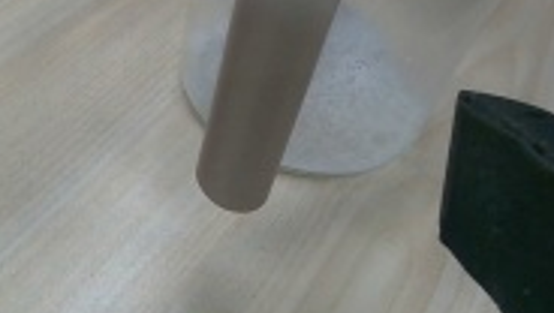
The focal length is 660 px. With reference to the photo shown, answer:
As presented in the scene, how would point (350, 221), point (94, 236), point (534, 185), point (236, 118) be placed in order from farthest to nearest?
1. point (350, 221)
2. point (94, 236)
3. point (236, 118)
4. point (534, 185)

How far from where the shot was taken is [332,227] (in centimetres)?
18.6

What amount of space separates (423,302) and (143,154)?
3.26 inches

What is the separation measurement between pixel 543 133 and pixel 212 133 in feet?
0.234

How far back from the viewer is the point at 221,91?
13.4cm

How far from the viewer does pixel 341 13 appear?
148 mm

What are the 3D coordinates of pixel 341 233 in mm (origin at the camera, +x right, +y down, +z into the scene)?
(16, 20, 185)

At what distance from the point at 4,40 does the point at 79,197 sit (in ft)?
0.224

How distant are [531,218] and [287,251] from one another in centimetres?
9.8

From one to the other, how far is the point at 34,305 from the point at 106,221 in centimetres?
2.9

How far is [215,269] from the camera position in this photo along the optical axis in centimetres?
17.0

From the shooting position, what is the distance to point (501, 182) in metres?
0.090

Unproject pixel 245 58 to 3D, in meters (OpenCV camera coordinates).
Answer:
(-0.006, -0.019, 0.125)

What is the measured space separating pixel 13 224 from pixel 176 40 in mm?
88

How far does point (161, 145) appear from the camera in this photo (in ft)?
0.626

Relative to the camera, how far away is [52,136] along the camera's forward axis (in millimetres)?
184

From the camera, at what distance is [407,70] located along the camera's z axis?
16.9 cm

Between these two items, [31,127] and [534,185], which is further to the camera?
[31,127]

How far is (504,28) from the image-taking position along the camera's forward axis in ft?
0.848

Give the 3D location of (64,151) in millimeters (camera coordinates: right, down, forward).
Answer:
(-61, -1, 181)

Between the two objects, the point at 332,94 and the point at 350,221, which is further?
the point at 350,221

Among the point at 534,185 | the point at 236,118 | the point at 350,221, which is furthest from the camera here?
the point at 350,221

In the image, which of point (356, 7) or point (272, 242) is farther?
point (272, 242)
